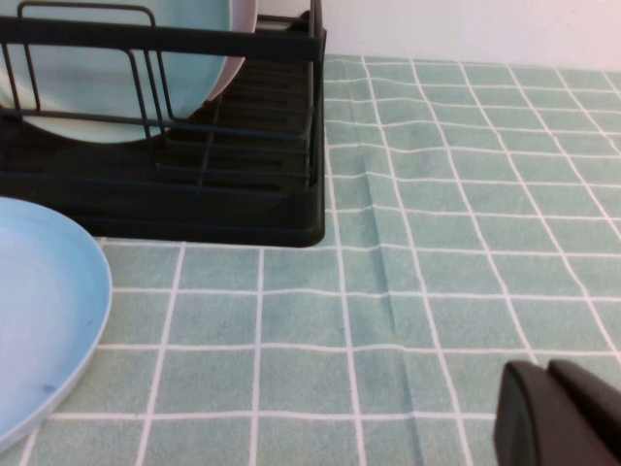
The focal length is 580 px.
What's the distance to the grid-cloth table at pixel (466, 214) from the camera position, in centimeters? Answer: 41.8
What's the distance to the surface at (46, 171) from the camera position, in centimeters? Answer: 39.3
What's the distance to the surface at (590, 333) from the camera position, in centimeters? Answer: 34.3
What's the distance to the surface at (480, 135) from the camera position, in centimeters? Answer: 50.6
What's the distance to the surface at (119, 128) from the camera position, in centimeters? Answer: 42.0
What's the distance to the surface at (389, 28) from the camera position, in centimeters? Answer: 60.2
